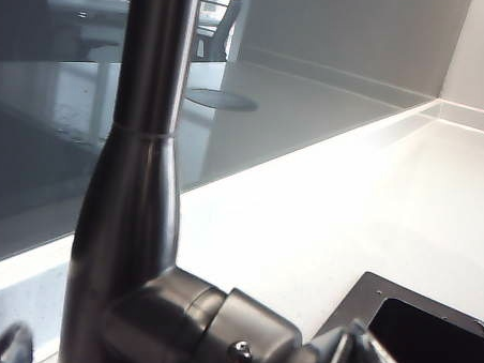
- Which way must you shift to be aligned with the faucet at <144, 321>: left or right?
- For the faucet at <144, 321>, it's left.
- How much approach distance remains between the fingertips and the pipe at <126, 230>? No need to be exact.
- Approx. 75 mm.
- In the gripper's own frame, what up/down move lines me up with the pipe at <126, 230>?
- The gripper should go 33 mm down.
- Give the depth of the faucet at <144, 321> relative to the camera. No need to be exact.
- Depth: 174 mm.
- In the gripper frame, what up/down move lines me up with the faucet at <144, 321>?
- Shift 59 mm down.
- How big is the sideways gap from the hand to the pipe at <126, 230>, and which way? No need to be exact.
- Something like 31 mm left.
